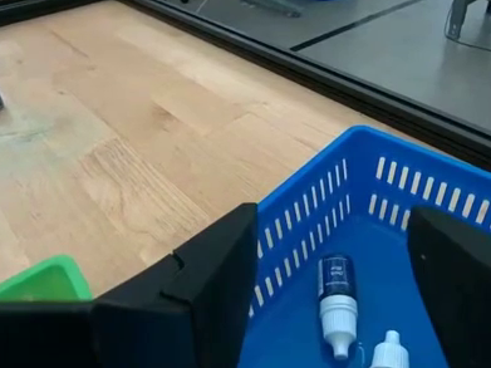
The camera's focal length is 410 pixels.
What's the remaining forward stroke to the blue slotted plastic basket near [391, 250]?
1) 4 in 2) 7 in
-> 1)
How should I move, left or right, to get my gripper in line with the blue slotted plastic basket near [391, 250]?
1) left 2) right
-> 2)
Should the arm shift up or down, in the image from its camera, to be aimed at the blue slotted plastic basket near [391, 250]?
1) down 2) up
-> 1)
